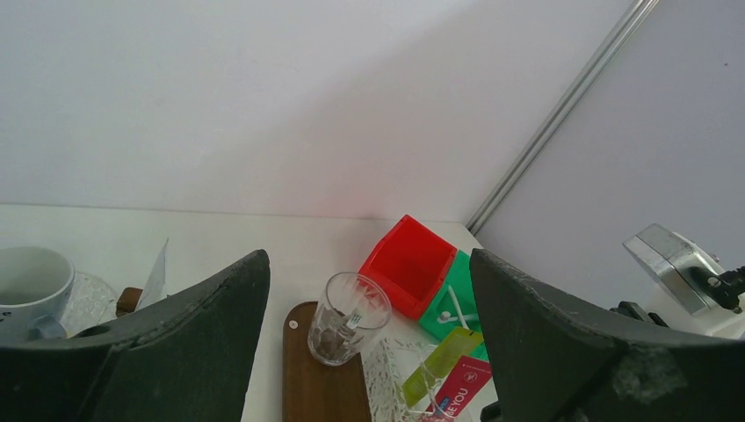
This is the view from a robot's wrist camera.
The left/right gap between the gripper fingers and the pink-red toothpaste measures ten centimetres right.
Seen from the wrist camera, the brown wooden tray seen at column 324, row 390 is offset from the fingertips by five centimetres left.
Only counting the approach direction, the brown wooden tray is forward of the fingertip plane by three centimetres.
